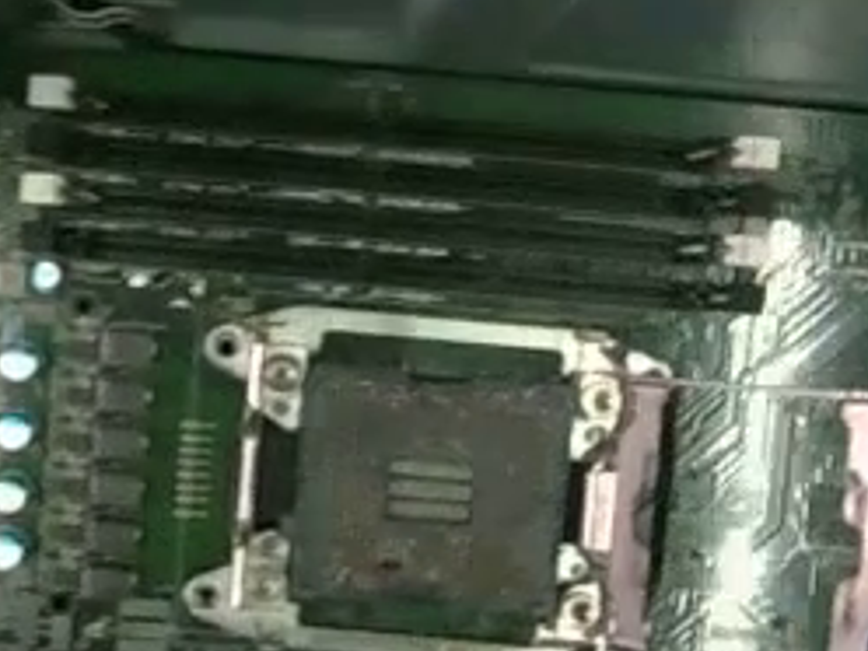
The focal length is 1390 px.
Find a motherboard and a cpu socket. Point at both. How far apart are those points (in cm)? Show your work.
Motherboard: at (183, 397), depth ~ 31.0 cm
Cpu socket: at (439, 509), depth ~ 30.7 cm
Offset in the image plane ~ 6.2 cm
Depth offset = 31.0 - 30.7 = 0.3 cm
Straight-line distance = sqrt(offset in the image plane**2 + depth offset**2) = sqrt(6.2**2 + 0.3**2) = 6.2 cm
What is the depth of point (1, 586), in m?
0.312
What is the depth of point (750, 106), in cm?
30.5
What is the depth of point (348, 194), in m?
0.306
